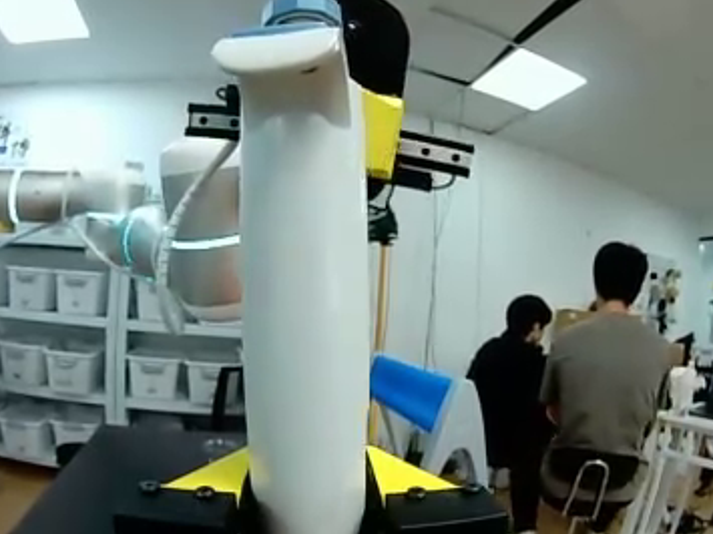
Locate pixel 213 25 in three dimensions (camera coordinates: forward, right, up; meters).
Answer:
(2.024, -0.763, 1.390)

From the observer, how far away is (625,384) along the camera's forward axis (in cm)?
114.2

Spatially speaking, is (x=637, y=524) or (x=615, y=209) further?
(x=615, y=209)

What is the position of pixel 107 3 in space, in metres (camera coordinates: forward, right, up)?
(1.660, -1.275, 1.464)

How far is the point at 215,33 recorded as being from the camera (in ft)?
6.93

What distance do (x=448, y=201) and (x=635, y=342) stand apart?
2147 millimetres

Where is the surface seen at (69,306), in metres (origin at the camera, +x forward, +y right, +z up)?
(1.868, -1.513, -0.185)

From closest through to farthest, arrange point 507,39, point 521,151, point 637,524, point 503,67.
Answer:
1. point 637,524
2. point 507,39
3. point 503,67
4. point 521,151

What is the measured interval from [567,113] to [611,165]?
4.125 feet

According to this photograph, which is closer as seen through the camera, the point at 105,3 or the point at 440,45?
the point at 105,3

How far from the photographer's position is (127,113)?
98.63 inches

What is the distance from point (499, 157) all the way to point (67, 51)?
3.37 meters

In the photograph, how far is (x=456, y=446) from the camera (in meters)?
0.44

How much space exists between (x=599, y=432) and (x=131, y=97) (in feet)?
10.63

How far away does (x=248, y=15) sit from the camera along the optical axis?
6.448ft

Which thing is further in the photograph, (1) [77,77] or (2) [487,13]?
(1) [77,77]

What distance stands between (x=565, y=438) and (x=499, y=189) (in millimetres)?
2492

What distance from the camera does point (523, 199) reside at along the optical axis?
343.5 centimetres

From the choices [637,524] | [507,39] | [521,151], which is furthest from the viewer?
[521,151]

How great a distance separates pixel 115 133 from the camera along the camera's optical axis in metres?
2.47

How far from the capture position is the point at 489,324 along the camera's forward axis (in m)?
3.21

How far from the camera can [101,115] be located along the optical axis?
96.25 inches

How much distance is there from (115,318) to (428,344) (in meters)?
2.10
